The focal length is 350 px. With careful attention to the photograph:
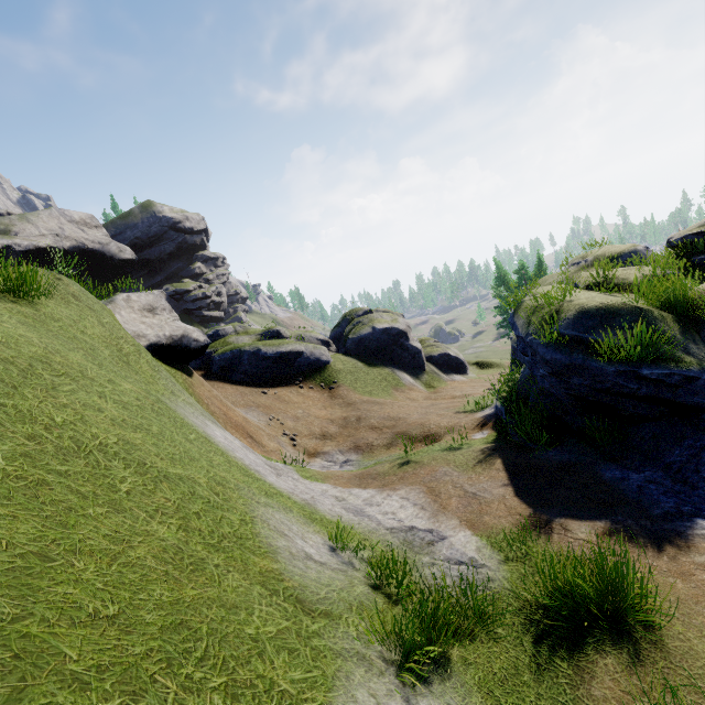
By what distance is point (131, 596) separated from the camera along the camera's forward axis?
8.65ft

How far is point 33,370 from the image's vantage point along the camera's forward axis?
4449mm

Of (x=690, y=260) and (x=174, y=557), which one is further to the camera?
(x=690, y=260)

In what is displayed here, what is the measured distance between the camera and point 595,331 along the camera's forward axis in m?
7.27

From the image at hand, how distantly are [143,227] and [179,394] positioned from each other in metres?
59.7

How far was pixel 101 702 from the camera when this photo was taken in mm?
1975

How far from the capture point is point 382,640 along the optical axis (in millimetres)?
4117

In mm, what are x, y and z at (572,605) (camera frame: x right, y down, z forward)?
(2664, 3065, 4273)

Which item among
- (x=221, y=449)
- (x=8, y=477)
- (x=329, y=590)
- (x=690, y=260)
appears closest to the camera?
(x=8, y=477)

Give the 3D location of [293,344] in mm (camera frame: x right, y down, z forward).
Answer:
(-3412, -478, 20406)

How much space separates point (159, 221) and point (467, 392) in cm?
5836

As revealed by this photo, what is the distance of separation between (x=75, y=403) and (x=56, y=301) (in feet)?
14.3

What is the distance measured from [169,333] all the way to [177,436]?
6.04 meters

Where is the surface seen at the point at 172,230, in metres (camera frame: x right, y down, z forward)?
(-29.95, -20.24, 58.62)

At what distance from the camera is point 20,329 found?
5.15 meters

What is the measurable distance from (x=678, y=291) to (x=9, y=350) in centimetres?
1153

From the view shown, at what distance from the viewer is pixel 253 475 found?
6555 millimetres

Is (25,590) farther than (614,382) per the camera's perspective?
No

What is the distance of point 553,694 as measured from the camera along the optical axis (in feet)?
11.6

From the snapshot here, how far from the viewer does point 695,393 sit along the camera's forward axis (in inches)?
247

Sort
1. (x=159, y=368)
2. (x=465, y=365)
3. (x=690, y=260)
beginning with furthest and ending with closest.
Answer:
(x=465, y=365) > (x=690, y=260) > (x=159, y=368)

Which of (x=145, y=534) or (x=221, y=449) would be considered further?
(x=221, y=449)

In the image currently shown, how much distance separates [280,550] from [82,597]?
2.56 metres
